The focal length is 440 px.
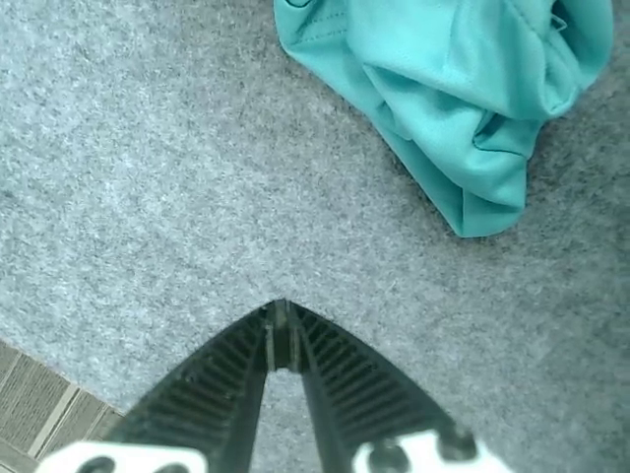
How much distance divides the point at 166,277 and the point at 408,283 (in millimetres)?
123

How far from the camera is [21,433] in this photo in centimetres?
111.7

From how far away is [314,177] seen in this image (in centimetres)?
21.1

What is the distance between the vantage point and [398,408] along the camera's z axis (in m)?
0.088

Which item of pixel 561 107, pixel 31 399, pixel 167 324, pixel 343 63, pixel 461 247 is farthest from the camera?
pixel 31 399

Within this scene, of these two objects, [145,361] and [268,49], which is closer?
[268,49]

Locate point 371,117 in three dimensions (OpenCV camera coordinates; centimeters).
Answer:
(2.6, -5.2, 19.4)

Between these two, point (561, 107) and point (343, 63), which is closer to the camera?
point (561, 107)

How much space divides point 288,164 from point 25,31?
0.134 meters

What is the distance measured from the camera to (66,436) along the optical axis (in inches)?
43.29

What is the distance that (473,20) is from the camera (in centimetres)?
15.4

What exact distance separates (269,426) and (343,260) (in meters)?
0.105

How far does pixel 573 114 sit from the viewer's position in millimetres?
196

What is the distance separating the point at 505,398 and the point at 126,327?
202 millimetres

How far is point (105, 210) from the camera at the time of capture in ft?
0.727

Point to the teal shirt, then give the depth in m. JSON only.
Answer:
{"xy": [463, 89], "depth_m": 0.161}

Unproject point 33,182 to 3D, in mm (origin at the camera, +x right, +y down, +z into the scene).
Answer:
(-138, -27, 220)

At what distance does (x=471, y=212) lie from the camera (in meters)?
0.192
